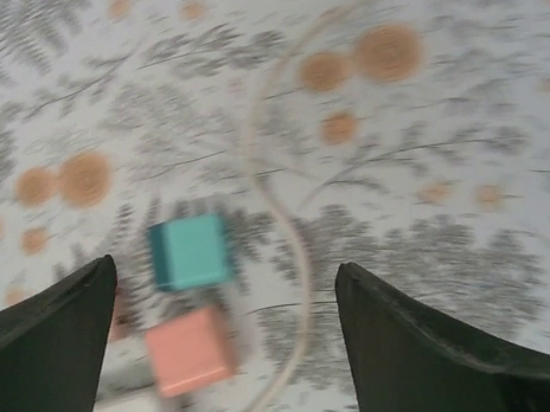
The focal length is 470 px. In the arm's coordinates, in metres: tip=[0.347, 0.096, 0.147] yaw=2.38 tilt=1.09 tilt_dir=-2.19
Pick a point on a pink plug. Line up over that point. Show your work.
Pink plug: at (191, 354)
Going straight down, the gripper lands at: (288, 288)
Error right in the image ≈ -0.051 m
Error up in the image ≈ -0.038 m
Image right, in the arm's axes = (cos(yaw), sin(yaw)) = (cos(2.38), sin(2.38)) = (-0.724, 0.690)
Image up, in the arm's axes = (-sin(yaw), cos(yaw)) = (-0.690, -0.724)
Move = error right × image right + error up × image up = -0.051 × (-0.724, 0.690) + (-0.038) × (-0.690, -0.724) = (0.063, -0.008) m
Goal = tip + move = (0.347, 0.096) + (0.063, -0.008) = (0.410, 0.088) m
Distance to move = √(0.063² + (-0.008)²) = 0.064 m
Lined up to begin with (within 0.02 m)? 0.064 ≥ 0.02, so no
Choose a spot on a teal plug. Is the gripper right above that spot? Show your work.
Teal plug: at (191, 252)
Going straight down, the gripper lands at: (288, 288)
Error right in the image ≈ -0.052 m
Error up in the image ≈ 0.020 m
Image right, in the arm's axes = (cos(yaw), sin(yaw)) = (cos(2.38), sin(2.38)) = (-0.724, 0.690)
Image up, in the arm's axes = (-sin(yaw), cos(yaw)) = (-0.690, -0.724)
Move = error right × image right + error up × image up = -0.052 × (-0.724, 0.690) + 0.020 × (-0.690, -0.724) = (0.024, -0.050) m
Goal = tip + move = (0.347, 0.096) + (0.024, -0.050) = (0.371, 0.046) m
Distance to move = √(0.024² + (-0.050)²) = 0.055 m
Lined up (within 0.02 m)? 0.055 ≥ 0.02, so no
